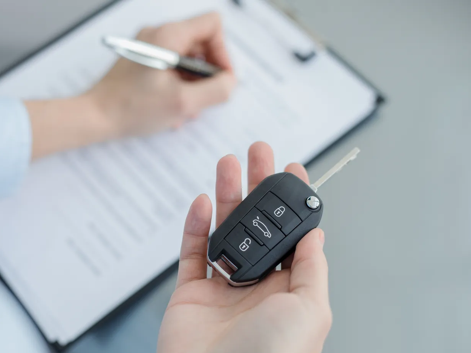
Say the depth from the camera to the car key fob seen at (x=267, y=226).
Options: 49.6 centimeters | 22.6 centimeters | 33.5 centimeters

33.5 centimeters

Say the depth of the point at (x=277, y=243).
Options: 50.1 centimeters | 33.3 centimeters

33.3 centimeters

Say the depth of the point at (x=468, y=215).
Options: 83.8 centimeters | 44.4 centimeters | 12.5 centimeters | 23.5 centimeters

44.4 centimeters

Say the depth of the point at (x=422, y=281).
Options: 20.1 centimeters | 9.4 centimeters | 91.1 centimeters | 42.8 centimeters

42.8 centimeters

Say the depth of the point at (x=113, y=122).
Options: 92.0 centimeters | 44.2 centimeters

44.2 centimeters

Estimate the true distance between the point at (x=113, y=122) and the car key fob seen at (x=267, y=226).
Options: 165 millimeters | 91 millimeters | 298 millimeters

165 millimeters

